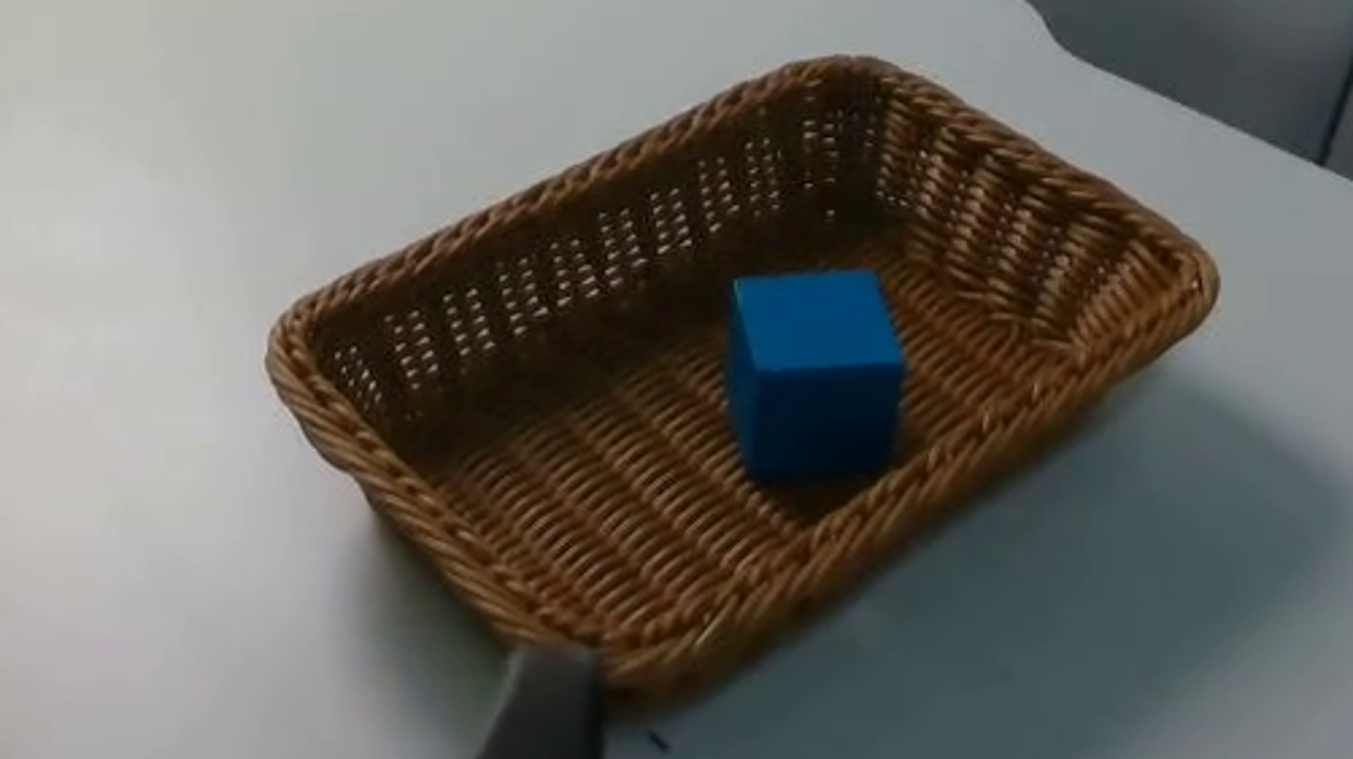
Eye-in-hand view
Would a sleeve tailored to the blue cube located at (811,357) be too loose on the basket located at (511,376)?
Answer: No
Answer true or false: the blue cube located at (811,357) would be the longer one if set beside the basket located at (511,376).
Answer: False
